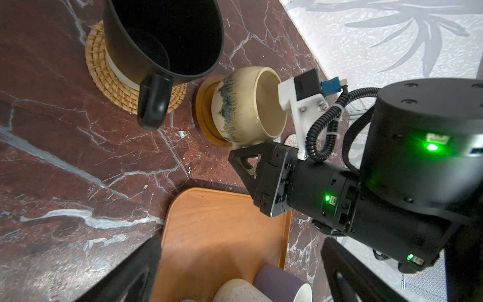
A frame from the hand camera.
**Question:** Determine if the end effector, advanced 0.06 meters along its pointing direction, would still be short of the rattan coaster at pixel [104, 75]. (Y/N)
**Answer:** Y.

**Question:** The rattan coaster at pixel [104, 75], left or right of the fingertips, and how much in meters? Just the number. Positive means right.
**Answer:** -0.141

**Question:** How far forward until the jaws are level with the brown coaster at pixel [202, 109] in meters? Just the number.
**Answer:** 0.186

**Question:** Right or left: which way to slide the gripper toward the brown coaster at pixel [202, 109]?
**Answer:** left

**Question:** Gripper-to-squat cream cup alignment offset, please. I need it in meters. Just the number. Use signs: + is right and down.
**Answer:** 0.005, -0.044

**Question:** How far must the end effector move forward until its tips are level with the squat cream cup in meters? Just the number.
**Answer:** 0.134

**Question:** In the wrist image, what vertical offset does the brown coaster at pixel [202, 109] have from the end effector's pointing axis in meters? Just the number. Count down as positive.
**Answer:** -0.026

